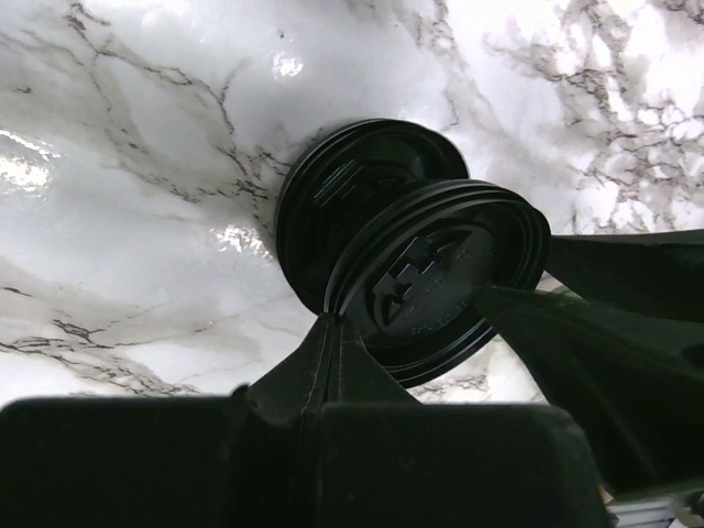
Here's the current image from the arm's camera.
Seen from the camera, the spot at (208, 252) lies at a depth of 18 cm.
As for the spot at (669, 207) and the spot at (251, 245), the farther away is the spot at (669, 207).
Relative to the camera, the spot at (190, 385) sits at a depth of 21 cm.
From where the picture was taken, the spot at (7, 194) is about 15 cm away.
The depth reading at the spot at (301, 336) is 23 cm.
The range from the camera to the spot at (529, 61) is 21 cm.
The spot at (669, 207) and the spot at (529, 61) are 19 cm apart.
